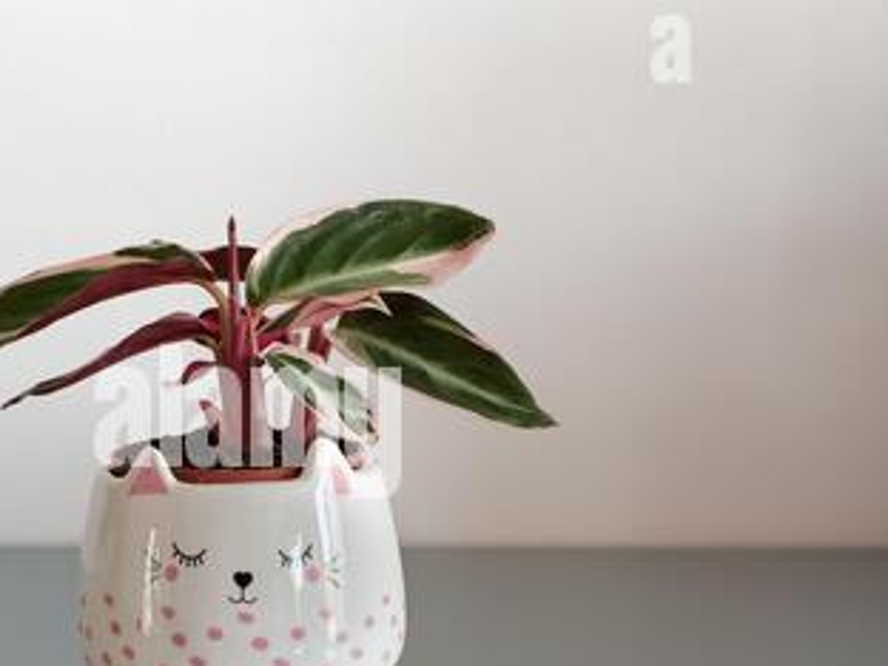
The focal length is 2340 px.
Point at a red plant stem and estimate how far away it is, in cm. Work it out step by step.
Location: (240, 368)
Edge pixels: (231, 217), (246, 462)
Span in pixels = √((246 - 231)² + (462 - 217)²) = 245 px
True span ≈ 9.4 cm
Distance from the camera = focal length × true span / span in pixels = 2340 × 9.4 / 245 = 89.8 cm
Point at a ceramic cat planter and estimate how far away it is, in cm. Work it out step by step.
Location: (243, 599)
Edge pixels: (81, 604), (402, 596)
Span in pixels = √((402 - 81)² + (604 - 596)²) = 321 px
True span ≈ 11.9 cm
Distance from the camera = focal length × true span / span in pixels = 2340 × 11.9 / 321 = 86.7 cm
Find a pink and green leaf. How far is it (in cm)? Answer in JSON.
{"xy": [52, 300], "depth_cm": 86.5}
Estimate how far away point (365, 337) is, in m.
0.88
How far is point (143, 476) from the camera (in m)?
0.88
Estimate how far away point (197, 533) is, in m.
0.86
